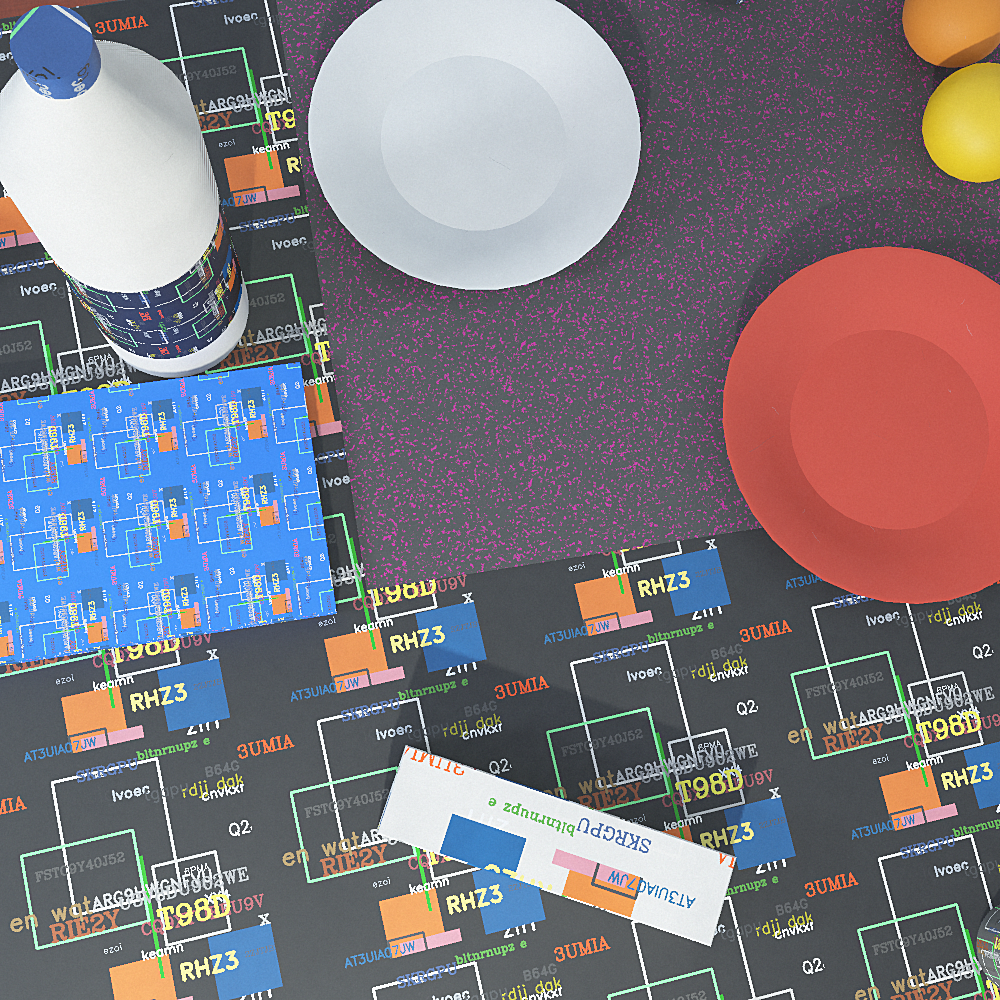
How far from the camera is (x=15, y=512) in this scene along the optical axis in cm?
75.9

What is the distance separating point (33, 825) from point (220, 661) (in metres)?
0.134

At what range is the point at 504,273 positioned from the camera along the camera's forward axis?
806mm

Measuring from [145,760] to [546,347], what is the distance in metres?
0.337

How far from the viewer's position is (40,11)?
50.0 centimetres

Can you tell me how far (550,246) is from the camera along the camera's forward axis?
815 mm

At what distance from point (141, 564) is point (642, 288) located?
0.343 metres

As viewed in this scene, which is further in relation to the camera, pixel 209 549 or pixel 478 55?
pixel 478 55

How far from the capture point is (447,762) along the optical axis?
73.1 cm

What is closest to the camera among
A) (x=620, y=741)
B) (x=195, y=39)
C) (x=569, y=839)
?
(x=569, y=839)

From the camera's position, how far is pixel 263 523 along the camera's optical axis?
2.528 feet

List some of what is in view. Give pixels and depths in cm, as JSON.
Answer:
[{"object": "box", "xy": [557, 845], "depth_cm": 72.9}]

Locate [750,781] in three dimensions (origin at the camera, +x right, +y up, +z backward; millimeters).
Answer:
(146, -165, -785)

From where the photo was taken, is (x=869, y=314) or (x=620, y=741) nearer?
(x=620, y=741)

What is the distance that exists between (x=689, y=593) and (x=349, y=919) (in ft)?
0.889

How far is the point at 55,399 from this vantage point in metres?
0.772

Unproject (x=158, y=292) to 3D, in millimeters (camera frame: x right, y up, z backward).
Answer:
(-166, 101, -652)

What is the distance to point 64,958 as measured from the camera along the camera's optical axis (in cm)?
73.4
